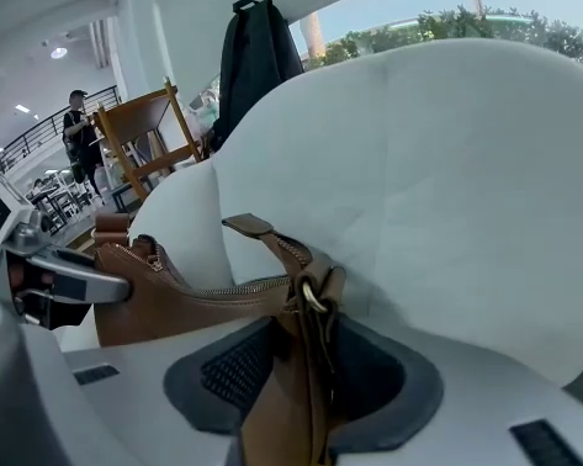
sensor-to-surface at (206, 141) distance:
25in
sensor-to-surface at (211, 261) distance:
9in
Euclidean the surface at (256, 162)–the surface at (343, 153):
4in
farther of the surface at (343, 153) and the surface at (480, 165):
the surface at (343, 153)
the surface at (481, 175) z-depth:
3in
